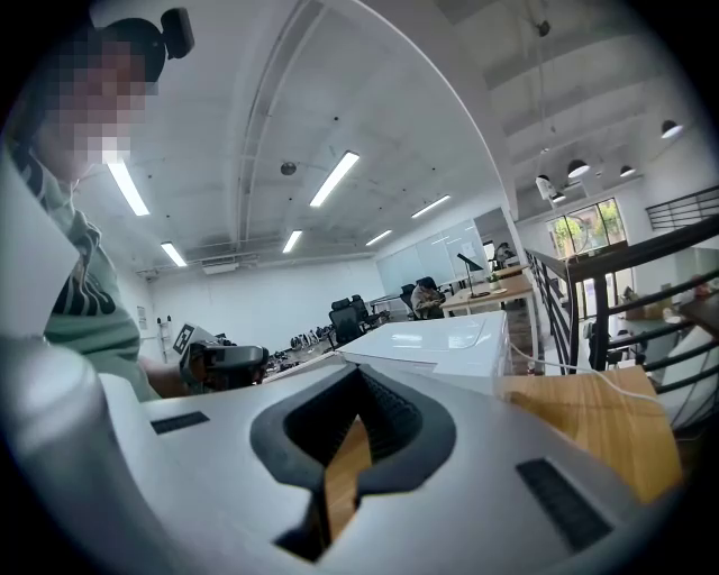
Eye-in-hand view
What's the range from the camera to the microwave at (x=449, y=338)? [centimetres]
around 34.2 cm
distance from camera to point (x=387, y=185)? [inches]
around 154.4 in
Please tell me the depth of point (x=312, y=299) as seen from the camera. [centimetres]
around 558.2 cm
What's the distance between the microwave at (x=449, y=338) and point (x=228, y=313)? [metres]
around 5.483 m
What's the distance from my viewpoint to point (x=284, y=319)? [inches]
around 194.6 in
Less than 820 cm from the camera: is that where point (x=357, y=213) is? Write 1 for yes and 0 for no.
1
